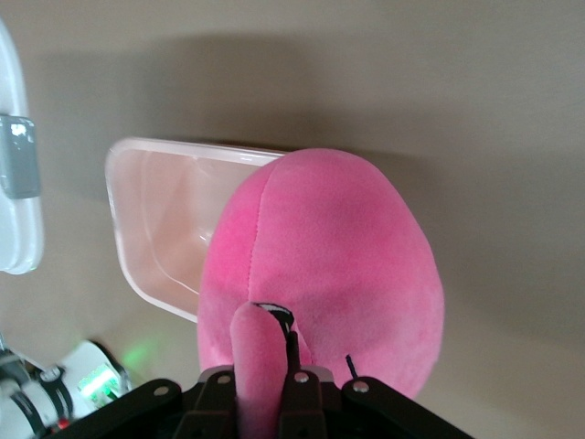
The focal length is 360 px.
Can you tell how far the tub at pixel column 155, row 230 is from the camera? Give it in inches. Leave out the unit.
21.4

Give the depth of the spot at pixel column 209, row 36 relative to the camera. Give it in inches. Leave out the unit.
18.8

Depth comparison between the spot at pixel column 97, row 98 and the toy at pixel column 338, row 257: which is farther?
spot at pixel column 97, row 98

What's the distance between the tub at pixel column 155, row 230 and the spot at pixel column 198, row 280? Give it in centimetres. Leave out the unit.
10.3

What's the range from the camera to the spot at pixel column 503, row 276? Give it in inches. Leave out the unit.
15.9

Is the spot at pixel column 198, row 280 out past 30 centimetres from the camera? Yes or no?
yes

